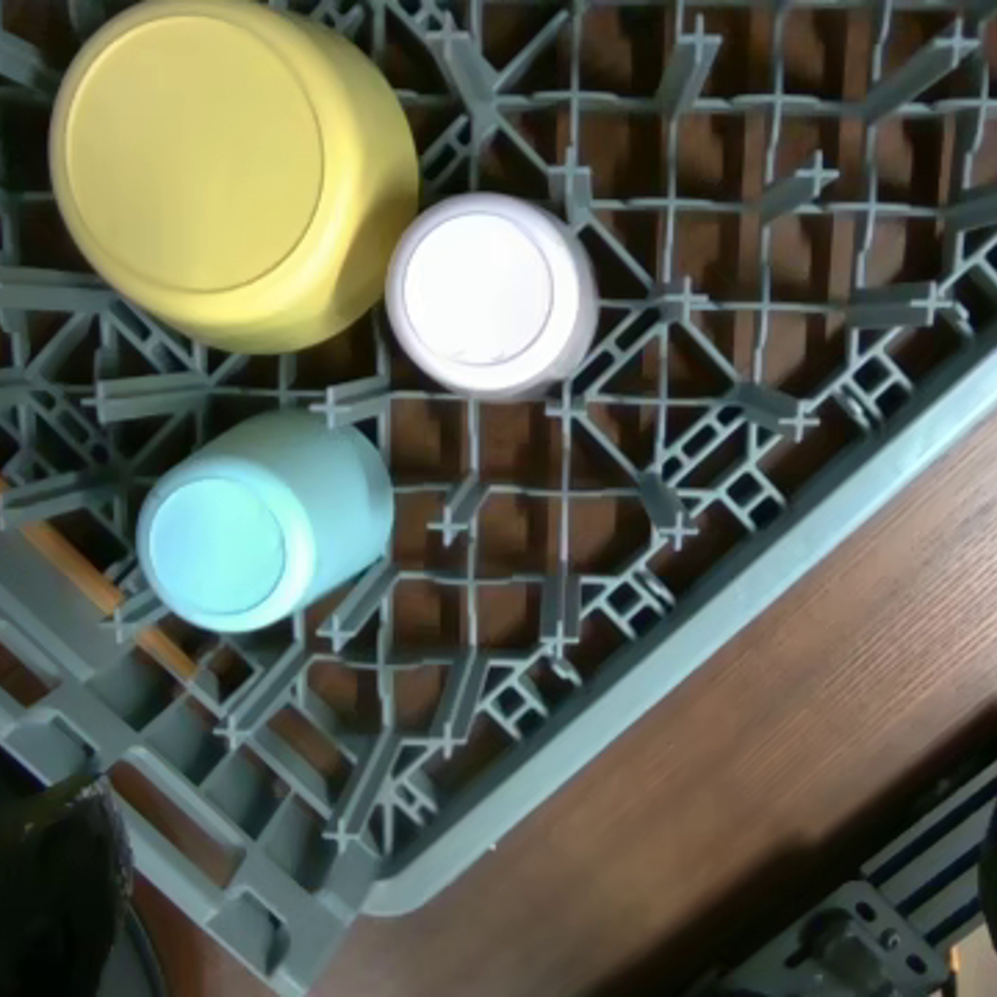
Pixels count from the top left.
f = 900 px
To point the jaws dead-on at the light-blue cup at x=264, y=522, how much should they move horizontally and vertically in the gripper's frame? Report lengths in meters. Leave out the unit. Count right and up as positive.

(-0.089, -0.051)

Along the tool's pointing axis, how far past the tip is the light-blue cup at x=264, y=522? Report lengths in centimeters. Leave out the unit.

17.7

